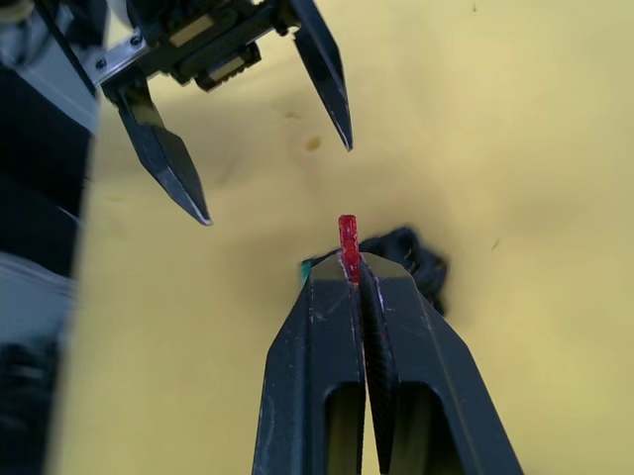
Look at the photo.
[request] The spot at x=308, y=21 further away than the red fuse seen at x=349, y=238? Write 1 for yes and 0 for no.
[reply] 1
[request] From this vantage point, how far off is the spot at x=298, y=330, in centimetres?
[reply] Roughly 6.8 centimetres.
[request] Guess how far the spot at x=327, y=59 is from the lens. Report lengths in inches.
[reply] Roughly 6.4 inches.
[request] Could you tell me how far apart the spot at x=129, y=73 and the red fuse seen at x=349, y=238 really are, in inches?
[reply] Roughly 5.4 inches in a straight line.
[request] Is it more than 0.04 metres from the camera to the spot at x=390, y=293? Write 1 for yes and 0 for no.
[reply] 1
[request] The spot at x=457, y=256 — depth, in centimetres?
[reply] About 20.3 centimetres from the camera.
